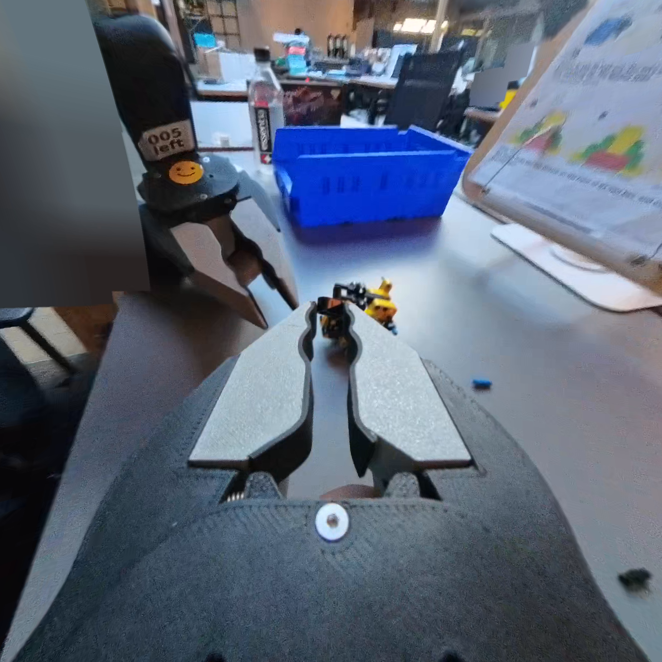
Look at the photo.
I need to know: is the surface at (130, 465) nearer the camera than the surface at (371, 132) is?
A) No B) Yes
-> B) Yes
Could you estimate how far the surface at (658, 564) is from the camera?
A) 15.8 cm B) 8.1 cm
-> A) 15.8 cm
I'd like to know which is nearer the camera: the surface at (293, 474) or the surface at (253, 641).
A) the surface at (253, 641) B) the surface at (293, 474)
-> A) the surface at (253, 641)
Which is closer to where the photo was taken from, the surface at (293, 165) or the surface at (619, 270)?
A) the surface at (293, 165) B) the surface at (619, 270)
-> B) the surface at (619, 270)
